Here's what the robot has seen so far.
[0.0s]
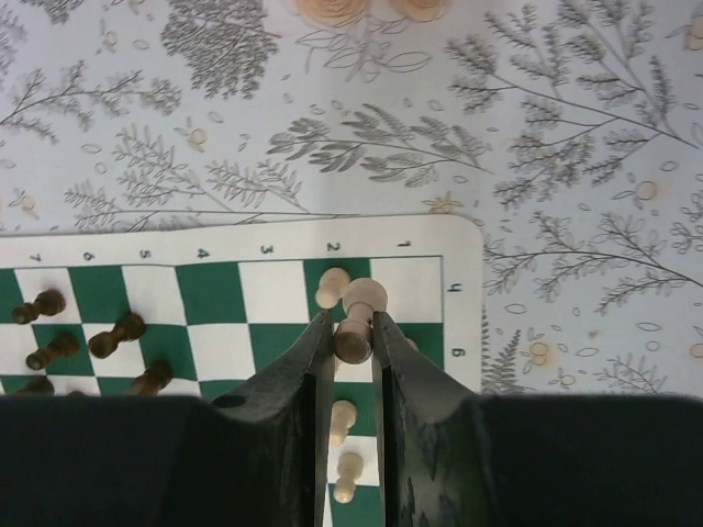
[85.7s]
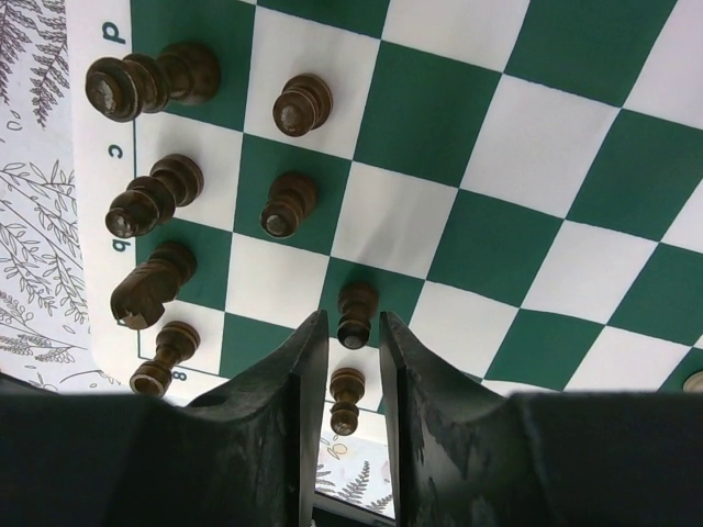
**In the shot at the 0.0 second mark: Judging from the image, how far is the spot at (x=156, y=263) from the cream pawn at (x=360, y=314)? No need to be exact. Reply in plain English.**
That's roughly 153 millimeters.

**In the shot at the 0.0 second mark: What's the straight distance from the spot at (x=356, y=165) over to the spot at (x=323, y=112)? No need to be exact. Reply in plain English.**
Close to 30 millimeters.

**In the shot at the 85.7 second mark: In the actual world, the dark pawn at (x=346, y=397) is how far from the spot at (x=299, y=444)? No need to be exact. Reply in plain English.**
I get 92 millimeters.

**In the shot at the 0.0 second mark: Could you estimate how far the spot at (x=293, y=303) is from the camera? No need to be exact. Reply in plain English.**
Roughly 242 millimeters.

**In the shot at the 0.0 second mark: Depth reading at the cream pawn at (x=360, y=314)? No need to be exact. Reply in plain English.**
The depth is 149 millimeters.

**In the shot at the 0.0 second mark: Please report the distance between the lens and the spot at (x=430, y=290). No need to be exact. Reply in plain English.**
The camera is 229 millimeters from the spot at (x=430, y=290).

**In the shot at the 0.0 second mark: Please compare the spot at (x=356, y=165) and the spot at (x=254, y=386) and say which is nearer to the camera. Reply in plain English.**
The spot at (x=254, y=386) is the nearer one.

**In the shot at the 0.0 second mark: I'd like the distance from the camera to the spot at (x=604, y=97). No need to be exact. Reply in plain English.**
193 millimeters or so.

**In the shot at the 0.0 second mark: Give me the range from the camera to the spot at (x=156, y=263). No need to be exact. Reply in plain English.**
Looks like 247 millimeters.

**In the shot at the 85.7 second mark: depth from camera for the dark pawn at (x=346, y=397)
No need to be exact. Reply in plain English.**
The camera is 177 millimeters from the dark pawn at (x=346, y=397).

